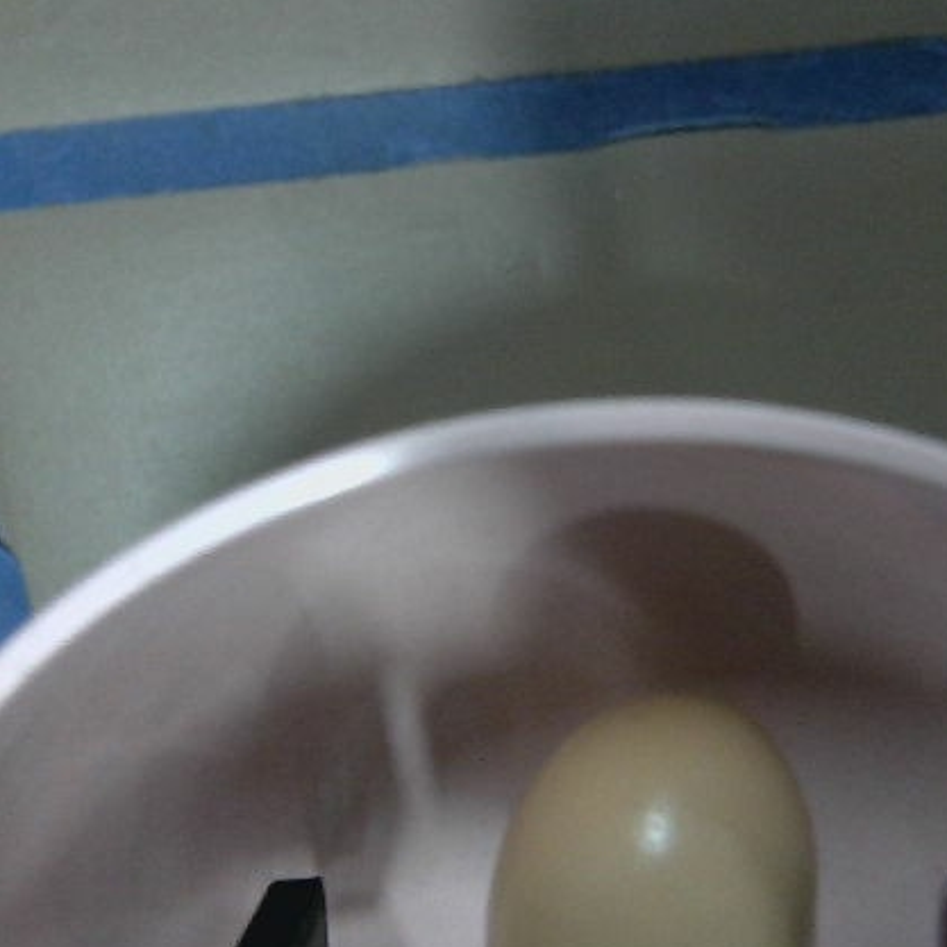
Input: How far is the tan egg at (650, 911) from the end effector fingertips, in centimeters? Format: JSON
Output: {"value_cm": 4.2}
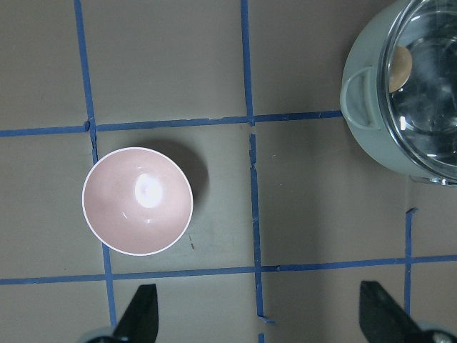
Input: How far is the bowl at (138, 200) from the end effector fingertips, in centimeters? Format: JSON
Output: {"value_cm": 37.7}
